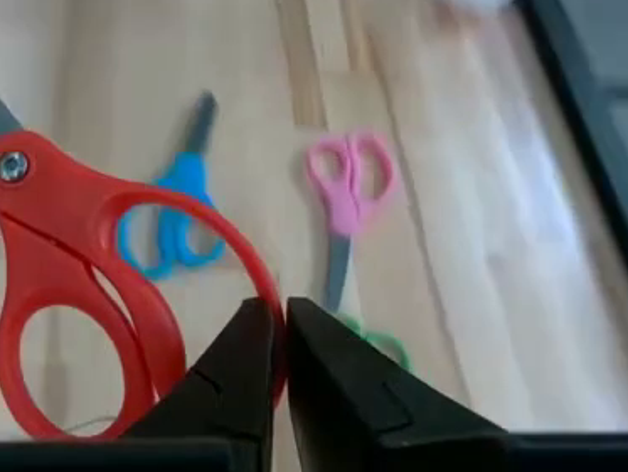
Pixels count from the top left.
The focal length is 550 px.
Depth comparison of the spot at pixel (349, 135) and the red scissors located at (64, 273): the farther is the spot at pixel (349, 135).
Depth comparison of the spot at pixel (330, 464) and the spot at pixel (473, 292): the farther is the spot at pixel (473, 292).
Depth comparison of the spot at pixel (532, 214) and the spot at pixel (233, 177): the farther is the spot at pixel (532, 214).
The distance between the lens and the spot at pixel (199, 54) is 35.4 cm.
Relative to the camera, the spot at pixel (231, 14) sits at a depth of 37.8 cm.
